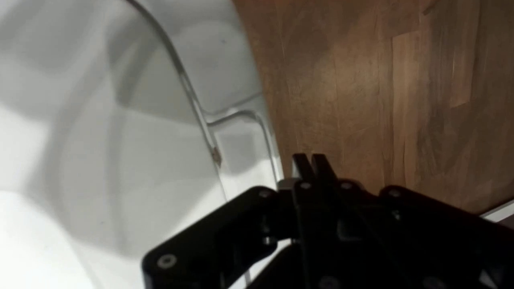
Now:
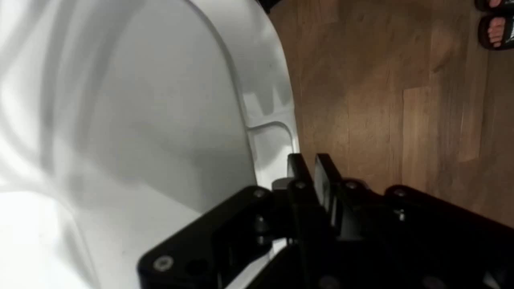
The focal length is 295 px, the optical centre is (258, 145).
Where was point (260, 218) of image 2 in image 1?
on the gripper
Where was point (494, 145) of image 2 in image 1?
[485, 87]
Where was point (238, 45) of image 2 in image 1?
[178, 20]
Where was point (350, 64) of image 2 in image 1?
[334, 14]
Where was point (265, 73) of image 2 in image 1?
[220, 53]
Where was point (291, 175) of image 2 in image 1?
on the gripper
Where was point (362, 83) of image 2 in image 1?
[347, 34]
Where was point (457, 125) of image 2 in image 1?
[449, 69]
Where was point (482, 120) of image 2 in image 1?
[474, 61]
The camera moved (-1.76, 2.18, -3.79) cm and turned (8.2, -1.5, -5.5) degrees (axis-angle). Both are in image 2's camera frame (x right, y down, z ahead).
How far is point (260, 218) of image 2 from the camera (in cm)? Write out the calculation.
In image 1: it moves with the camera, so can't triangulate
Estimated depth ≈ 11.7 cm
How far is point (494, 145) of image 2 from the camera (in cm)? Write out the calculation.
In image 1: (485, 87)
Lens distortion: small
Corrected for the turn = (485, 87) rotated by (-8.2, 1.5, 5.5) degrees = (497, 152)
Disparity in y = 152 − 145 = 7 px, too small to triangulate
Estimated depth ≈ 108.1 cm
